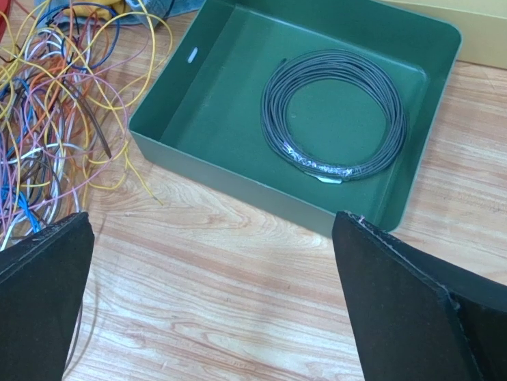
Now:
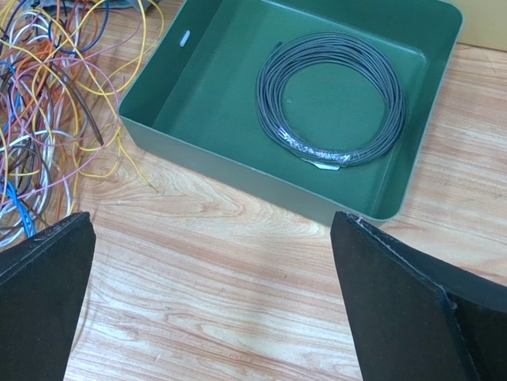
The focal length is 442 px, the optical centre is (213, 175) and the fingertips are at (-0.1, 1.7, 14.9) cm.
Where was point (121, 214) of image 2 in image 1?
[130, 225]
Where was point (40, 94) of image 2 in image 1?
[52, 108]
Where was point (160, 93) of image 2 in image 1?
[168, 108]
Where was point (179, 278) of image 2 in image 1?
[186, 287]
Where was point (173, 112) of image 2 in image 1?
[180, 126]
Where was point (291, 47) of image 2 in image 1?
[295, 64]
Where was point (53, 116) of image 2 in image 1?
[64, 130]
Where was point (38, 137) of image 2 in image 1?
[49, 149]
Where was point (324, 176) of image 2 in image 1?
[326, 190]
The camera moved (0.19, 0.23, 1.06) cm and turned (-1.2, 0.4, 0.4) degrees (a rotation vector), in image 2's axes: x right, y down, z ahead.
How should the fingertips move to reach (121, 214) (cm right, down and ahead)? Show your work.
Same point in image 1: (130, 225)
Lens distortion: small
With the camera's turn undone = (130, 225) rotated by (1.2, -0.4, -0.4) degrees = (127, 216)
Parallax in x = 127 - 121 = 6 px, too small to triangulate
Estimated depth ≈ 34.4 cm
Right of the camera = (x - centre x) · depth / focal length = (121 - 213) · 34.4 / 442 = -7.2 cm
Down from the camera = (y - centre y) · depth / focal length = (214 - 175) · 34.4 / 442 = 3.0 cm
Offset = (right, down, depth) - fingertips = (-7.2, 3.0, 34.4) - (-0.1, 1.7, 14.9) = (-7.1, 1.3, 19.5) cm
Between the fingers? no
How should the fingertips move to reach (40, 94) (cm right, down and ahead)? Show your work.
Same point in image 1: (52, 108)
Lens distortion: small
With the camera's turn undone = (52, 108) rotated by (1.2, -0.4, -0.4) degrees = (47, 99)
Parallax in x = 47 - 40 = 7 px, too small to triangulate
Estimated depth ≈ 33.3 cm
Right of the camera = (x - centre x) · depth / focal length = (40 - 213) · 33.3 / 442 = -13.0 cm
Down from the camera = (y - centre y) · depth / focal length = (94 - 175) · 33.3 / 442 = -6.1 cm
Offset = (right, down, depth) - fingertips = (-13.0, -6.1, 33.3) - (-0.1, 1.7, 14.9) = (-12.9, -7.8, 18.4) cm
Between the fingers? no
